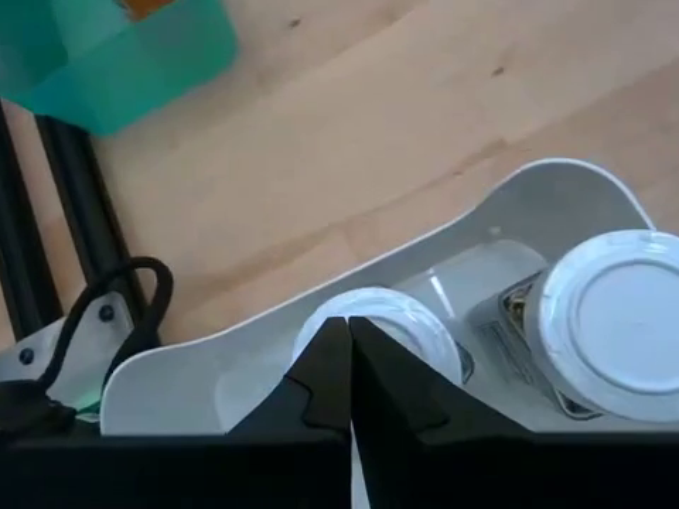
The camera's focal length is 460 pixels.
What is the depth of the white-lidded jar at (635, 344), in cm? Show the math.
True size ≈ 4.4 cm
Edges: (635, 231), (635, 419)
Apparent size = 419 - 231 = 188 px
Depth = focal length * true size / apparent size = 460 * 4.4 / 188 = 10.8 cm
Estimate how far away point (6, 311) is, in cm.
28.2
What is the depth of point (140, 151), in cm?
28.1
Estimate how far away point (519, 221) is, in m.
0.20
